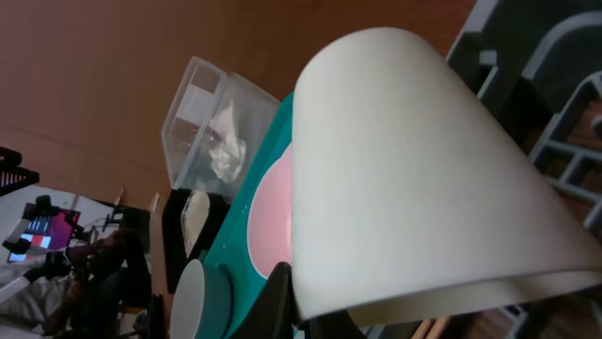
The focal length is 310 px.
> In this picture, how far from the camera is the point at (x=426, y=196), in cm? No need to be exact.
Somewhere near 7 centimeters.
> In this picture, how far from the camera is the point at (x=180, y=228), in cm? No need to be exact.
Somewhere near 69 centimeters.
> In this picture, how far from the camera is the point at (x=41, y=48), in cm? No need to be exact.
Somewhere near 74 centimeters.
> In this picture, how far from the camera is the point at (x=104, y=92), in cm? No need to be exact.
Somewhere near 83 centimeters.
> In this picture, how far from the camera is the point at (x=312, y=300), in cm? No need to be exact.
Somewhere near 7 centimeters.
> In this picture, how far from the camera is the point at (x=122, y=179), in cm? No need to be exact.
Somewhere near 93 centimeters.
